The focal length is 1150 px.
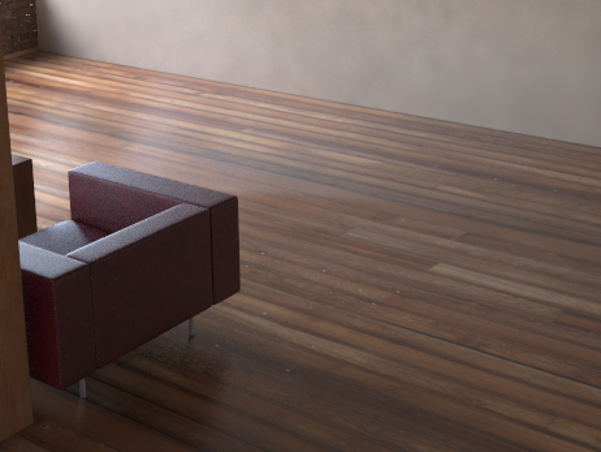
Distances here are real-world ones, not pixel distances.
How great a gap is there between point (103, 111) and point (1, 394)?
4.42m

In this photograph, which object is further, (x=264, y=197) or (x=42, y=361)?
(x=264, y=197)

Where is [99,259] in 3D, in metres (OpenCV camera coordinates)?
(-0.75, 0.13, 4.28)

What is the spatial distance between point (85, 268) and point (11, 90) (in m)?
5.08

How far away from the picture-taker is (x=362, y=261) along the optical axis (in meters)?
5.77

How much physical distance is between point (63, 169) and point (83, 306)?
2.98 m

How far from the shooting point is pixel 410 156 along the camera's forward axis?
23.9 feet

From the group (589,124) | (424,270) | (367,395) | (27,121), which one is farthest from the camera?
(27,121)

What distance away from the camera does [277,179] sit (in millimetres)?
6911

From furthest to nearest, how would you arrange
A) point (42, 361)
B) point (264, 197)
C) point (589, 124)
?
point (589, 124)
point (264, 197)
point (42, 361)

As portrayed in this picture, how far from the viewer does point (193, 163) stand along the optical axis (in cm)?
719

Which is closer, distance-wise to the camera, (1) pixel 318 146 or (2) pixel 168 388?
(2) pixel 168 388

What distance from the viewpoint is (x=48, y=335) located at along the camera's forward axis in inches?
166

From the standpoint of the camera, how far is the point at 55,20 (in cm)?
1000

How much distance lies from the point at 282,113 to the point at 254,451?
433 centimetres

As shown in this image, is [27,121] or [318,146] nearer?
[318,146]

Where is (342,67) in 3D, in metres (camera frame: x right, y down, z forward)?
(0.31, -1.15, 8.38)

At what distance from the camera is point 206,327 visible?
16.7 feet

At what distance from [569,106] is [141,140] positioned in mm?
2780

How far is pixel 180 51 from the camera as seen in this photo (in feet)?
30.3

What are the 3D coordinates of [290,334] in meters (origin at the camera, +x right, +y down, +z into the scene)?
(-0.05, 0.46, 5.04)

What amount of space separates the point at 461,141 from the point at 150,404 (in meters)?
3.70

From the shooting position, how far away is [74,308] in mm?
4218
